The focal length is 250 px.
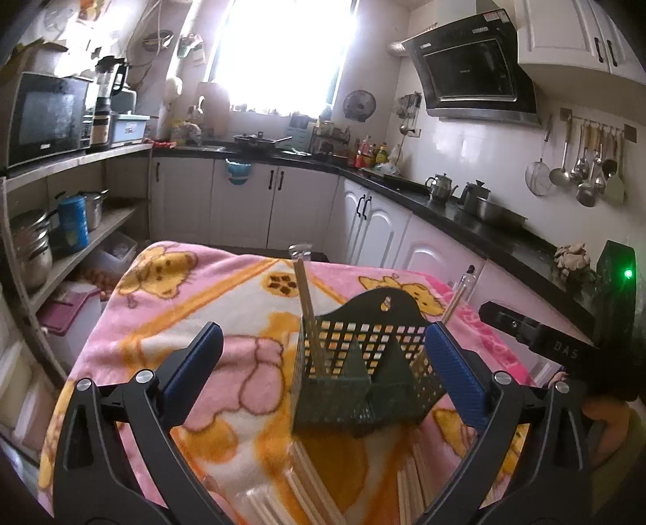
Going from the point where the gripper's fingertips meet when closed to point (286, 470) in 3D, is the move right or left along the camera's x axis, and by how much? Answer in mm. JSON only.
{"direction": "left", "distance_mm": 36}

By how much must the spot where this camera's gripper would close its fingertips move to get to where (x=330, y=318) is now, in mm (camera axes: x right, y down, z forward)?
(9, 29, 124)

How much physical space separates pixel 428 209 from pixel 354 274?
0.391m

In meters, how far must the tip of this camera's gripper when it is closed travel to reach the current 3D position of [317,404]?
0.135

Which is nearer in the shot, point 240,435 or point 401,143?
point 240,435

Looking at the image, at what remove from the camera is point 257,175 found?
1.458 metres

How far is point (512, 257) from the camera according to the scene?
1.571ft

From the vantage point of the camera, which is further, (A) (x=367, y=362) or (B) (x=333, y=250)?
(B) (x=333, y=250)

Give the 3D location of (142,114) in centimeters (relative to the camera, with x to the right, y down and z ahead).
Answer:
(-126.9, -101.0, 118.9)

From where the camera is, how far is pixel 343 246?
60.17 inches

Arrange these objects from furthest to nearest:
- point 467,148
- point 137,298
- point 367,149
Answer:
1. point 367,149
2. point 467,148
3. point 137,298

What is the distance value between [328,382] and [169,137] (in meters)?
2.114

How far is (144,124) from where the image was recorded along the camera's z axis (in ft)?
3.400

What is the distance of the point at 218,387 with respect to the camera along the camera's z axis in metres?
0.260

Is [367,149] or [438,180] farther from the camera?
[367,149]

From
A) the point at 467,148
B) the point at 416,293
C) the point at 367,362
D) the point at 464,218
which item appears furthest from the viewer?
the point at 467,148

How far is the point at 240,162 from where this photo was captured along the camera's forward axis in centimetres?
136.0

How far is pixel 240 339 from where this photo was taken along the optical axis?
344mm

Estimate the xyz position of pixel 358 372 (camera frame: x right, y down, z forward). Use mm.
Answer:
(37, 117, 233)

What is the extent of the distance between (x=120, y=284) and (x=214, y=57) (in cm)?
212.9

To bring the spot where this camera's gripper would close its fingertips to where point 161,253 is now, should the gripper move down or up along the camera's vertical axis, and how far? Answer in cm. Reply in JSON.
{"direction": "up", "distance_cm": 4.4}

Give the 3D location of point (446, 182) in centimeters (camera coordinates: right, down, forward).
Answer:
(59.1, -35.9, 105.0)

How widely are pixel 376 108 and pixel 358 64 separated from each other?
46.3cm

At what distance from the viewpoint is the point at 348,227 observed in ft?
4.809

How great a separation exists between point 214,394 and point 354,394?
0.559ft

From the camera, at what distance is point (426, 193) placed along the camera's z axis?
119.7 centimetres

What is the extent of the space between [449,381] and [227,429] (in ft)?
0.808
